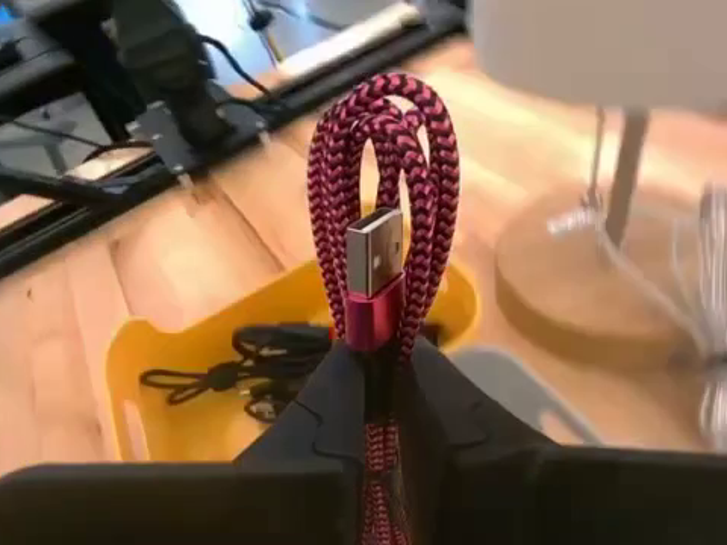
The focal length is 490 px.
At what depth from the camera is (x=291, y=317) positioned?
35.5 centimetres

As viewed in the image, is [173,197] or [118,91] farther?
[118,91]

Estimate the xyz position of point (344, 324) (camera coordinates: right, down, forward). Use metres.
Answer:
(-0.004, 0.010, 0.097)

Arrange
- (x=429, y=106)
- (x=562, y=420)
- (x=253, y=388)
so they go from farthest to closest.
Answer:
(x=253, y=388) > (x=562, y=420) > (x=429, y=106)

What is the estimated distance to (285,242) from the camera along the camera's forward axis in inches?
17.59

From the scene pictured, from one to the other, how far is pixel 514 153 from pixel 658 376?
0.25 meters

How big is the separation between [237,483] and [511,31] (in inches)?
8.31

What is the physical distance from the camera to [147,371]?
1.008ft

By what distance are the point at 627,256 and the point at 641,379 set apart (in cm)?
7.3

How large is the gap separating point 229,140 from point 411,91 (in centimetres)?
52.2

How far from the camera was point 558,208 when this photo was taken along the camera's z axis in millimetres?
357

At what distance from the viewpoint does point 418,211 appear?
90mm

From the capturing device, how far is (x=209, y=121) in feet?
1.80

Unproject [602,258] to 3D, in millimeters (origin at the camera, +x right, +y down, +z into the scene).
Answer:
(149, -9, 318)

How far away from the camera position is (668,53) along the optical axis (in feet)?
0.55

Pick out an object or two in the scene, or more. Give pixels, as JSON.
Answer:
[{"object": "magenta USB cable", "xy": [382, 182]}]

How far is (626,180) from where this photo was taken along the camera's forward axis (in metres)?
0.28

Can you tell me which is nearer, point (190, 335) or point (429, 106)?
point (429, 106)
